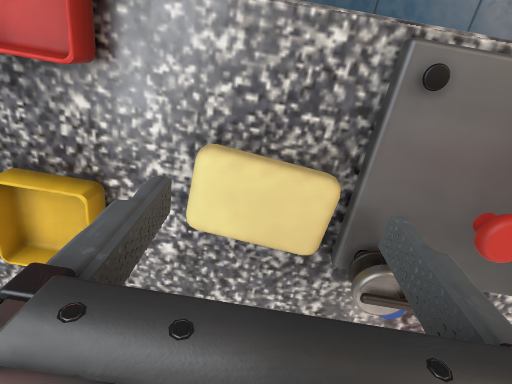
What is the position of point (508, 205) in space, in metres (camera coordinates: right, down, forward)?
(0.190, 0.010, 0.221)

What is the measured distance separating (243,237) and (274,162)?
0.063 metres

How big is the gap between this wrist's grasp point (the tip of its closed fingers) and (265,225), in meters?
0.070

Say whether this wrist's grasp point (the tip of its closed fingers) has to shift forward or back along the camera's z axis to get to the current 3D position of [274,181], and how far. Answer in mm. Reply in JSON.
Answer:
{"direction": "forward", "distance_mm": 54}

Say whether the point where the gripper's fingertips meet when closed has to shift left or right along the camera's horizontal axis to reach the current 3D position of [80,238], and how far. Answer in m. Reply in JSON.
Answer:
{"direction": "left", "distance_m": 0.067}

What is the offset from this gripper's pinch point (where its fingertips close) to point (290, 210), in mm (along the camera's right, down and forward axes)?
(13, 2, 62)

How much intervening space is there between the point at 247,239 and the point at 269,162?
0.206 feet

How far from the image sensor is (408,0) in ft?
2.937

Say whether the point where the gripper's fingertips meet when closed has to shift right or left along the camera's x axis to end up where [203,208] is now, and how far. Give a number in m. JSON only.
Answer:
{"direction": "left", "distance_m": 0.050}

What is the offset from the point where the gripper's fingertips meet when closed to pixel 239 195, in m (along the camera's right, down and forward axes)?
(-0.023, -0.009, 0.059)

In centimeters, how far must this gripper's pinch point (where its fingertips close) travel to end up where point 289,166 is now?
6.8

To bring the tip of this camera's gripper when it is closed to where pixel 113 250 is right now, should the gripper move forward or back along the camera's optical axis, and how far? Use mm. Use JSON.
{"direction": "back", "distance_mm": 59}

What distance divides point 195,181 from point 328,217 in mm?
101

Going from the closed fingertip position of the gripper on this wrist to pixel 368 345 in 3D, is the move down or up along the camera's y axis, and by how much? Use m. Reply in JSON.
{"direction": "down", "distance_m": 0.020}

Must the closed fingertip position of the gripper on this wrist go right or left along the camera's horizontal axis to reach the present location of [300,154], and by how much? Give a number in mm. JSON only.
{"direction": "right", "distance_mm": 23}

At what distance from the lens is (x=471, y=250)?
0.239 metres

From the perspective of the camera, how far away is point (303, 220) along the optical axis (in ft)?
0.712

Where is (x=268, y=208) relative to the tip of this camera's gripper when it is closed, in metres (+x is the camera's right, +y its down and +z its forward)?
(-0.003, 0.001, 0.062)

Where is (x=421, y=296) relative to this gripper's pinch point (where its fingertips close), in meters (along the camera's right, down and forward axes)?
(0.052, 0.029, -0.038)

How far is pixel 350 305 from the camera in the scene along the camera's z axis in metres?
0.289
